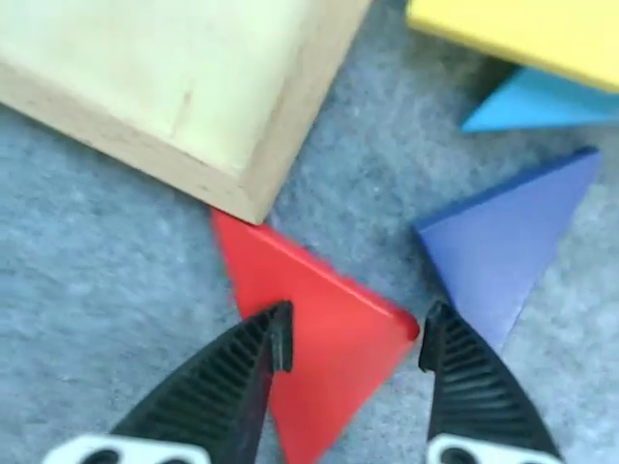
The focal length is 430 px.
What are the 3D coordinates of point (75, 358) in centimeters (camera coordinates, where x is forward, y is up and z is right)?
(14.2, -4.1, -7.9)

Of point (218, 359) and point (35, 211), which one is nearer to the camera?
point (218, 359)

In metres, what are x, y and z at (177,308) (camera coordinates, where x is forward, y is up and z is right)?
(0.134, -0.023, -0.044)

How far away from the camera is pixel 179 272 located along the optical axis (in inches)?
5.12

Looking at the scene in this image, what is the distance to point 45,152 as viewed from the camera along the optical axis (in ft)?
0.395

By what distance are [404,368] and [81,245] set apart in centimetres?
10.5

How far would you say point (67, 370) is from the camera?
144mm

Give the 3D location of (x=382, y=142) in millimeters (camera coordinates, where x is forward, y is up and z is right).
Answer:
(115, 24, 16)

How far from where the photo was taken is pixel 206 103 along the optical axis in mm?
112

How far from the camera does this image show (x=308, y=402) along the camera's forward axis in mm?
132

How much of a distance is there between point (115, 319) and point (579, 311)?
0.140 metres

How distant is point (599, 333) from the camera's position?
0.131 meters

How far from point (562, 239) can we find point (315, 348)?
0.075 metres

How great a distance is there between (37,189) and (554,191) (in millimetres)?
139

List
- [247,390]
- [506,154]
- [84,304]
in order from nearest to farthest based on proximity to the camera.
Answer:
[247,390]
[506,154]
[84,304]

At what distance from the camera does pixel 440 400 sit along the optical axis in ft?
0.284

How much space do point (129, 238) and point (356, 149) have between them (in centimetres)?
7.0

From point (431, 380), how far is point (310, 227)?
6.3 centimetres

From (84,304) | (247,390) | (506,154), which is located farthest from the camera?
(84,304)

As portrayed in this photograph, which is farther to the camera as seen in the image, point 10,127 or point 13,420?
point 13,420

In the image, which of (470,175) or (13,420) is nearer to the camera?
(470,175)

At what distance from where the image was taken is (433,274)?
12.7 centimetres

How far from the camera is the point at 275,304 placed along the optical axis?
119 millimetres
